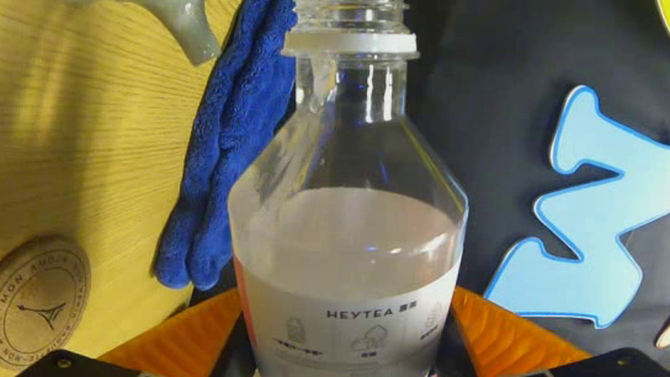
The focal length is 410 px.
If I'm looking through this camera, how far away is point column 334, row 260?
Its depth is about 8.4 cm.
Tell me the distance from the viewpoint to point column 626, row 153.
40.8 cm from the camera.
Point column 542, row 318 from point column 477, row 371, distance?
Somewhere around 50.7 cm.
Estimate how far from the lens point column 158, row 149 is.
Somewhere near 23.2 cm.
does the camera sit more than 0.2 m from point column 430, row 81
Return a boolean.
true
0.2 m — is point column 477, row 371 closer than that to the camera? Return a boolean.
true
